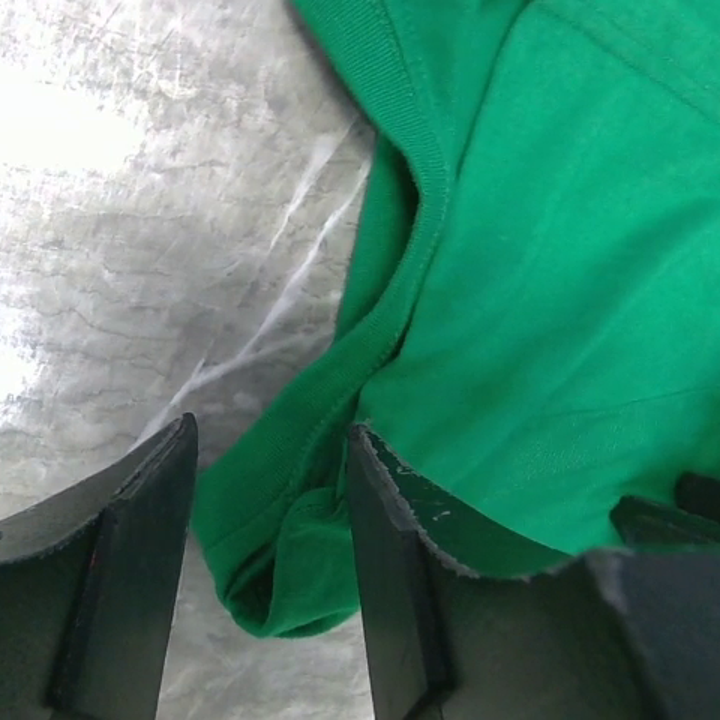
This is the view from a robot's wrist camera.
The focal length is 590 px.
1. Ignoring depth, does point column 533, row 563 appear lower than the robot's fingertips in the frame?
yes
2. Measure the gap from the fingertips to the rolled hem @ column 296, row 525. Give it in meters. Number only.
0.038
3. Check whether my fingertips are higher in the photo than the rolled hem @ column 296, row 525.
yes
